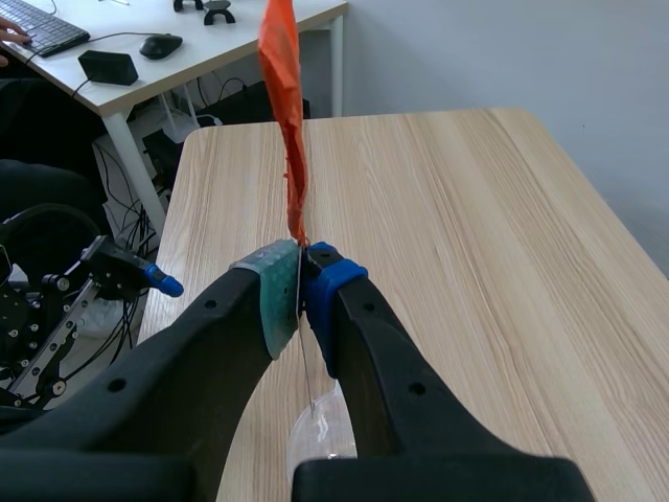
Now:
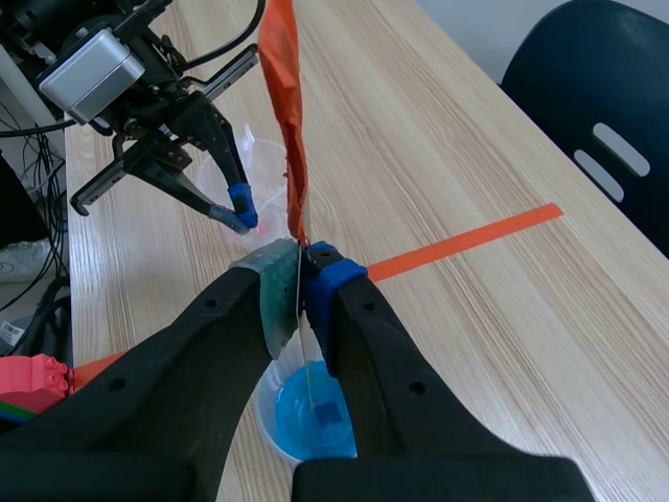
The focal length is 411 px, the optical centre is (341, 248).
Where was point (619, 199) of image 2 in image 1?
out of view
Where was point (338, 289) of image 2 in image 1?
on the gripper
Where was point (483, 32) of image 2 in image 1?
[637, 189]
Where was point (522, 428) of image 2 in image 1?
out of view
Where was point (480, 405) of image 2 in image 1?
out of view
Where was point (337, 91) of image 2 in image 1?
[474, 276]
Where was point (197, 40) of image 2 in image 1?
[318, 171]
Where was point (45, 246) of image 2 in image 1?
[119, 306]
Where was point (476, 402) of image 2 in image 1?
out of view
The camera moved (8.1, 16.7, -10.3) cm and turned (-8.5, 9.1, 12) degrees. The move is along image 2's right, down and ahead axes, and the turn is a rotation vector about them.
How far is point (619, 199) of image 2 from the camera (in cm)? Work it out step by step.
Match in image 1: out of view, so can't triangulate
Depth: about 62.5 cm
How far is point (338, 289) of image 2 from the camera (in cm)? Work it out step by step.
Match in image 1: it moves with the camera, so can't triangulate
Depth: about 9.7 cm
